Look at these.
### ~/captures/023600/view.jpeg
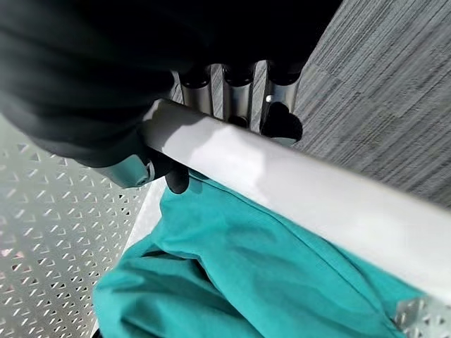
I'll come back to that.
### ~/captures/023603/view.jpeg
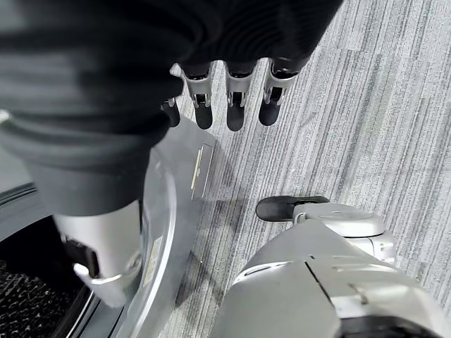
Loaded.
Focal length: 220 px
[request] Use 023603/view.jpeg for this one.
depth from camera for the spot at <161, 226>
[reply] The spot at <161, 226> sits about 0.404 m away.
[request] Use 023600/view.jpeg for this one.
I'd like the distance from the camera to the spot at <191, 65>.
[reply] 0.071 m.
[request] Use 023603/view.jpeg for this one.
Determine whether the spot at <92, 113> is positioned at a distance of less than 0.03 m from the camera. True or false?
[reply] false
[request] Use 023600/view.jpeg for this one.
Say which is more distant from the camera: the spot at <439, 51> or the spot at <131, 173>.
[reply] Probably the spot at <439, 51>.
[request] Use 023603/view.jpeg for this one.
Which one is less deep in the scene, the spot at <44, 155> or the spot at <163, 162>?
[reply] The spot at <44, 155> is nearer the lens.
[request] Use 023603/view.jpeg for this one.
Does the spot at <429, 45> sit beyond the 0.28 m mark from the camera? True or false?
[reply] true
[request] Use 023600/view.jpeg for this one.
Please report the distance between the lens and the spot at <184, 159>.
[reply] Somewhere near 0.092 m.
